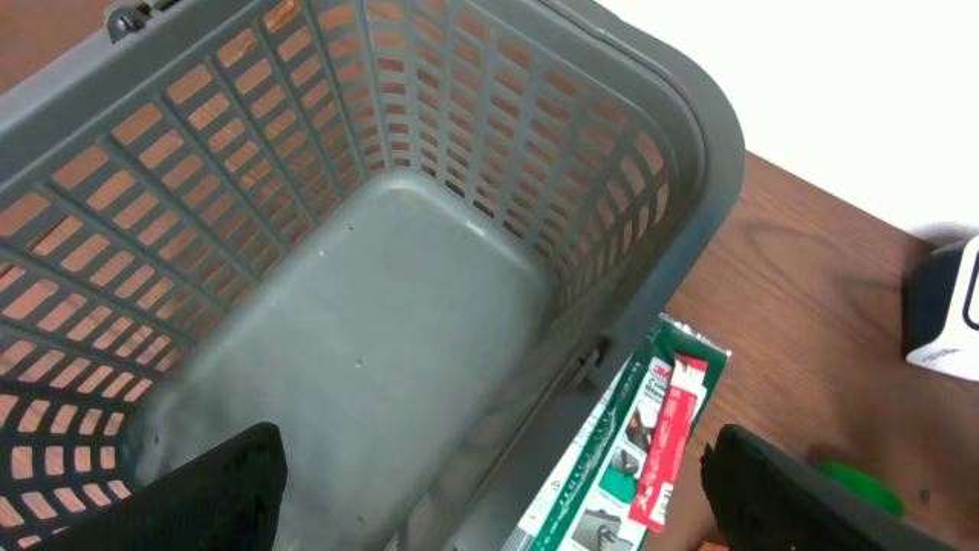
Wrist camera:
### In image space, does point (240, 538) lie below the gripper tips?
yes

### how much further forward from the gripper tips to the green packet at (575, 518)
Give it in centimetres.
21.3 cm

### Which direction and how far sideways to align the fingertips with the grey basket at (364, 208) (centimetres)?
left by 12.8 cm

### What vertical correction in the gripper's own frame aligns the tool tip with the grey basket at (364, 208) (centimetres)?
down by 8.5 cm

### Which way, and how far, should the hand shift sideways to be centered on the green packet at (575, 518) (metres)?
right by 0.070 m

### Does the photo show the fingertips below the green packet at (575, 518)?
no

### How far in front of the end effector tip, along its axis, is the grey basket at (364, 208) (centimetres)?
40.3 cm

